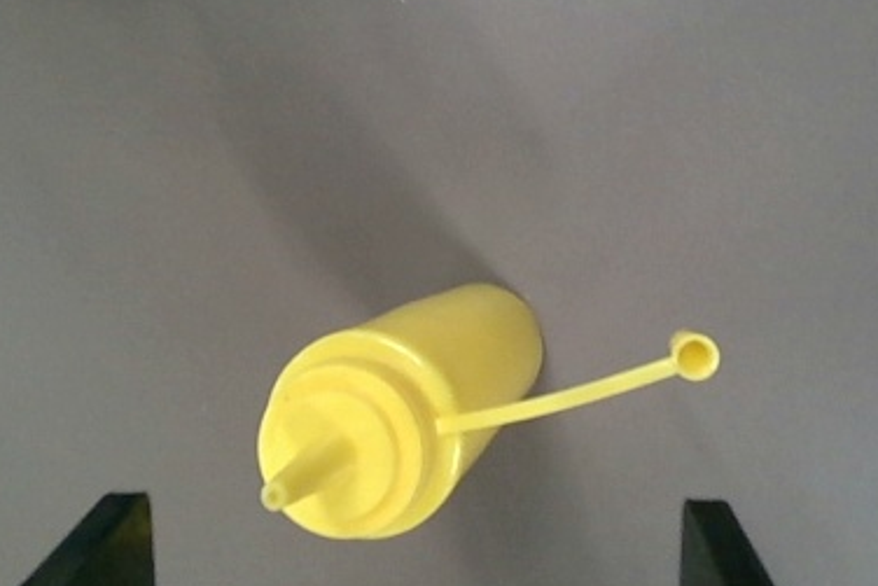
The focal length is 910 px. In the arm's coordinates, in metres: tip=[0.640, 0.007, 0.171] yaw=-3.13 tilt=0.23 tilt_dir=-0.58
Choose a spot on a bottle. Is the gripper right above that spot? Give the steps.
Bottle: pixel (381, 414)
Spot straight below the gripper: (470, 456)
Error right in the picture ≈ -0.016 m
Error up in the picture ≈ 0.012 m
Picture right, in the arm's axes = (cos(yaw), sin(yaw)) = (cos(-3.13), sin(-3.13)) = (-1.000, -0.012)
Picture up, in the arm's axes = (-sin(yaw), cos(yaw)) = (0.012, -1.000)
Move = error right × picture right + error up × picture up = -0.016 × (-1.000, -0.012) + 0.012 × (0.012, -1.000) = (0.016, -0.012) m
New position = tip + move = (0.640, 0.007) + (0.016, -0.012) = (0.656, -0.005) m
Length of the move = √(0.016² + (-0.012)²) = 0.02000 m
Lined up (within 0.02 m)? 0.02000 ≥ 0.02, so no
